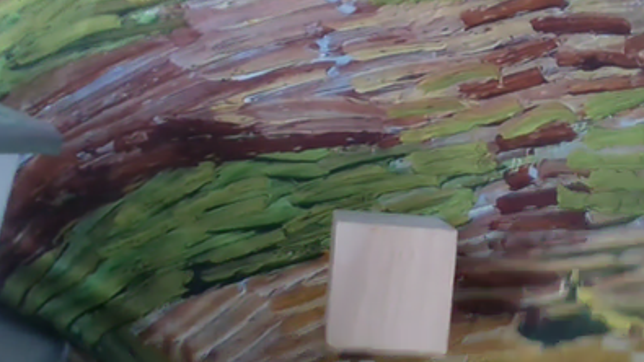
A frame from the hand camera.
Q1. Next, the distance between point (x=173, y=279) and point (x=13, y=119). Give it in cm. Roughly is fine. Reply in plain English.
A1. The estimated distance from point (x=13, y=119) to point (x=173, y=279) is 16 centimeters.

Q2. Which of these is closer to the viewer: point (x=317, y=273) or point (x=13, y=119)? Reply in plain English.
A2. Measured from the camera, the closer of point (x=317, y=273) and point (x=13, y=119) is point (x=13, y=119).

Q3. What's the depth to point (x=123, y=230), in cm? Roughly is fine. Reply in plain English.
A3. Measured from the camera, point (x=123, y=230) is 41 centimeters away.

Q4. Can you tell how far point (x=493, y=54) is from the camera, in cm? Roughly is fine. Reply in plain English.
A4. From the viewpoint of this photo, point (x=493, y=54) is 41 centimeters away.

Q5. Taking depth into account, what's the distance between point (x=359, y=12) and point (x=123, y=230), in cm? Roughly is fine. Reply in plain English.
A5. The Euclidean distance from point (x=359, y=12) to point (x=123, y=230) measures 18 centimeters.

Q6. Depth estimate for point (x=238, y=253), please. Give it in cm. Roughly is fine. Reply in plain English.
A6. The estimated depth of point (x=238, y=253) from the camera is 41 centimeters.

